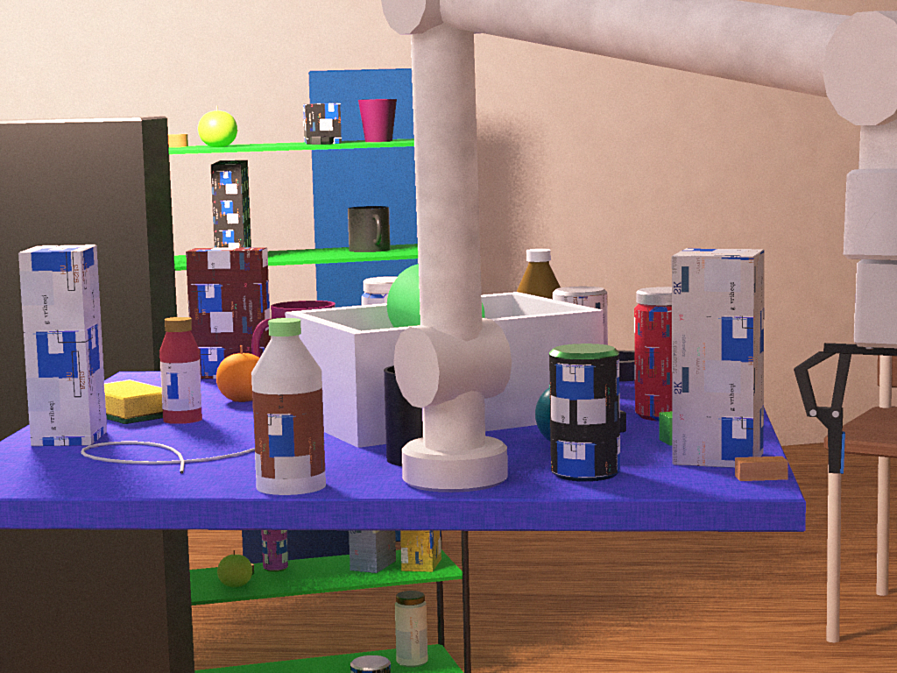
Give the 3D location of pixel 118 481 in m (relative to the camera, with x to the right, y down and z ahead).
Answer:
(-0.319, 0.140, 1.612)

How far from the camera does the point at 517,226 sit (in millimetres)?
5318

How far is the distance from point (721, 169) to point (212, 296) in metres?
3.558

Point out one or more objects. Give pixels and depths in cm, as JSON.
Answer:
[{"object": "bottle", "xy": [180, 373], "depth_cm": 187.5}, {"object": "sponge", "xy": [132, 401], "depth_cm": 188.9}]

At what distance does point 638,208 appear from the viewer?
541.0 centimetres

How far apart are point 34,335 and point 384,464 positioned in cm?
41.0

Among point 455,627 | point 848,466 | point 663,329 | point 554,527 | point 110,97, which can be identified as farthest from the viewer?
point 848,466

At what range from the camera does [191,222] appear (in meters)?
5.060

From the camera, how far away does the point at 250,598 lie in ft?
11.017

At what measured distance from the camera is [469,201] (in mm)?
1524

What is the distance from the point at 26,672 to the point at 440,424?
172.3 centimetres

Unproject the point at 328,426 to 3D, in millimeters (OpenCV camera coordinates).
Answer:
(-131, 97, 1808)

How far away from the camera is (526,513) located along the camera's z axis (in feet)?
4.941

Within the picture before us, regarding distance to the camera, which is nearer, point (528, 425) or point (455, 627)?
point (528, 425)

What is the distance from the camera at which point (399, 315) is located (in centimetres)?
186.9

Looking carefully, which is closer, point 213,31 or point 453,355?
point 453,355

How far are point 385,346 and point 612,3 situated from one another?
0.542 meters

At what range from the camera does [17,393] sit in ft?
9.607
